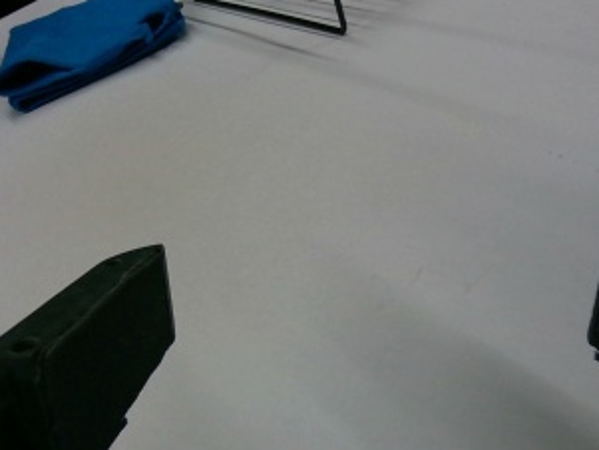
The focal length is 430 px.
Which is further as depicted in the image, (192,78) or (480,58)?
(192,78)

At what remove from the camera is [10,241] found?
0.804 ft

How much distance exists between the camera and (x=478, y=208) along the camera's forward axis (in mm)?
167

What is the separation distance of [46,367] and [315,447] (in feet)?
0.305

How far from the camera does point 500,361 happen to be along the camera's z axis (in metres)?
0.128

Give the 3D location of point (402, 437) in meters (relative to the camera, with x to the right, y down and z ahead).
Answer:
(0.031, 0.062, 0.124)

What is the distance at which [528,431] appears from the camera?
0.114 meters

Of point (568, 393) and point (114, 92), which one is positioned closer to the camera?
point (568, 393)

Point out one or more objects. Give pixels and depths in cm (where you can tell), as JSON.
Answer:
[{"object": "black wire rack", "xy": [267, 10]}, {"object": "cloth", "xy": [82, 44], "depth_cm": 36.3}]

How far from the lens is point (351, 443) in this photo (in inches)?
5.00

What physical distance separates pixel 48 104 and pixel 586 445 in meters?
0.389

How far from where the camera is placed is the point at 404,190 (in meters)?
0.185

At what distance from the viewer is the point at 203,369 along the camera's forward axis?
159 millimetres

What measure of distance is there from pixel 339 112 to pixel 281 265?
0.328 ft

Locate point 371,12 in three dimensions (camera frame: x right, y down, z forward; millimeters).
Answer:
(50, -147, 297)

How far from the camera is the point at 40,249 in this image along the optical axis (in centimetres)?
23.2

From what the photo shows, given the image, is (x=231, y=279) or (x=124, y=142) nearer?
(x=231, y=279)

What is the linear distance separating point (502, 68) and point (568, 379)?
0.164m
